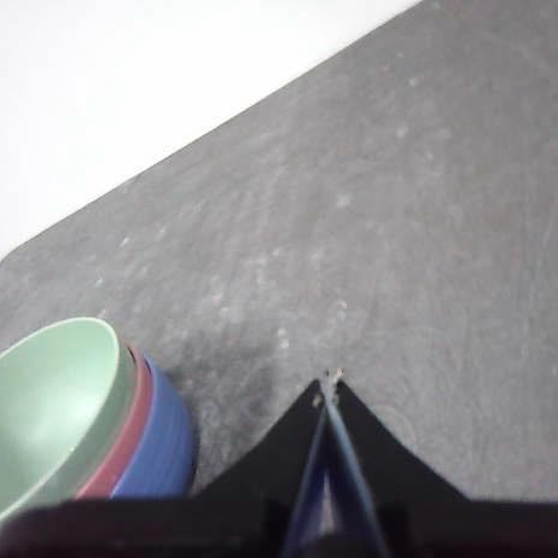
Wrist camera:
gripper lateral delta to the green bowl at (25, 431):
Left by 20.8 centimeters
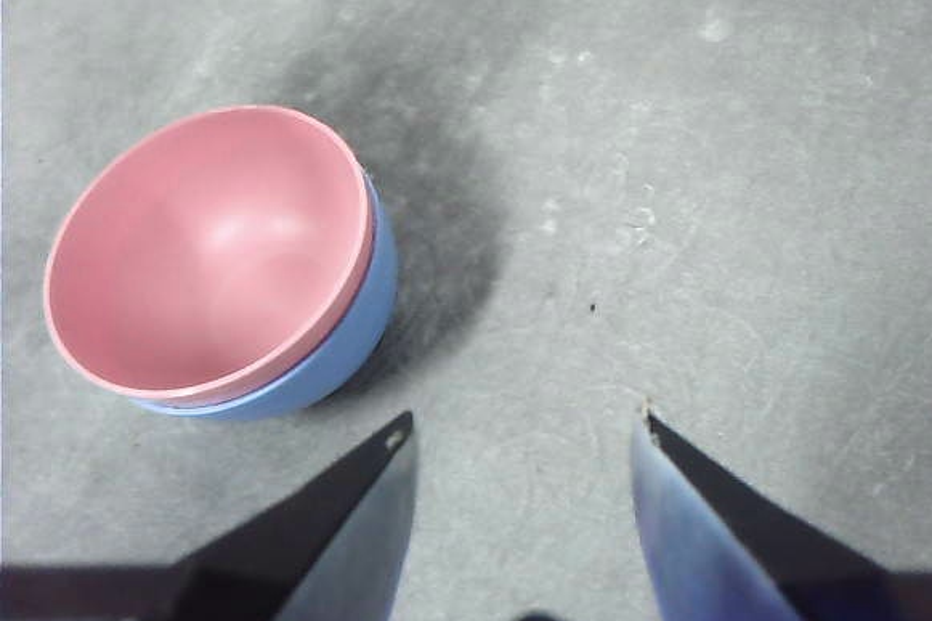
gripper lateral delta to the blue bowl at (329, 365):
Left by 8.2 centimeters
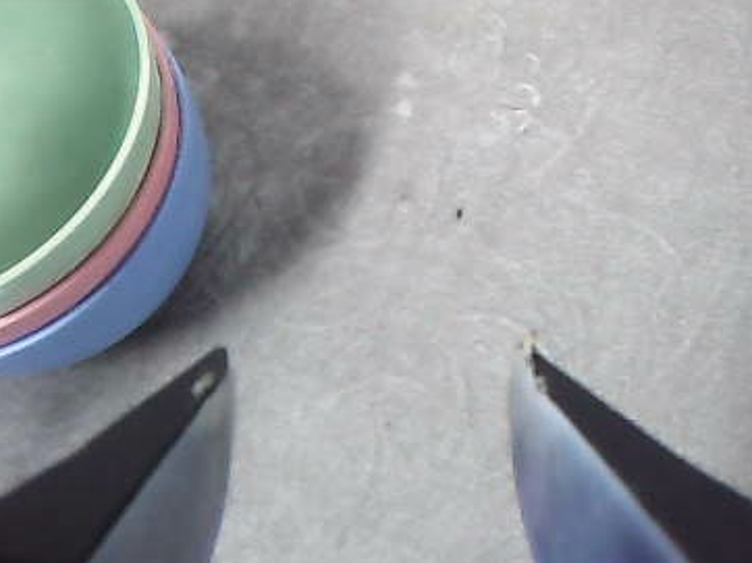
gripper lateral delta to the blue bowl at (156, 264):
Left by 7.4 centimeters
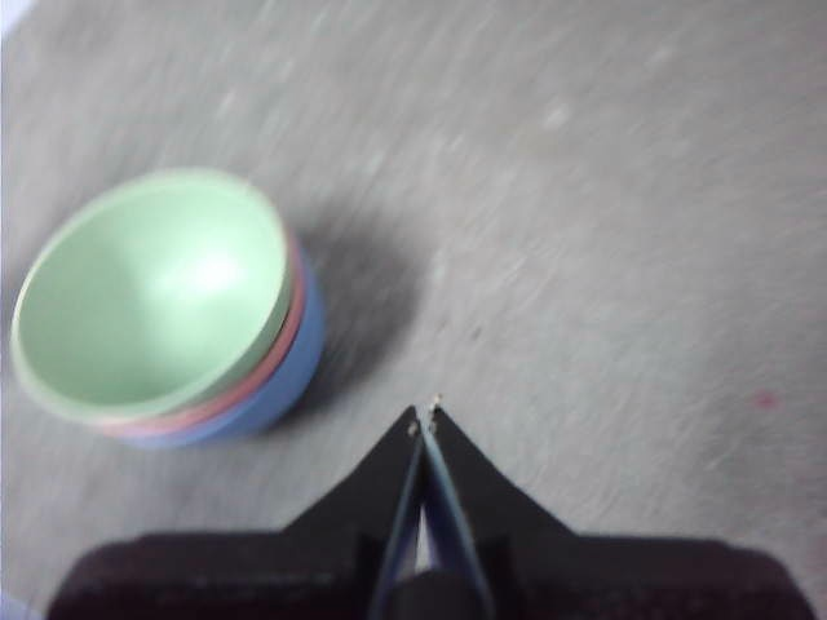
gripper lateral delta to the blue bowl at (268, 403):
Left by 8.4 centimeters
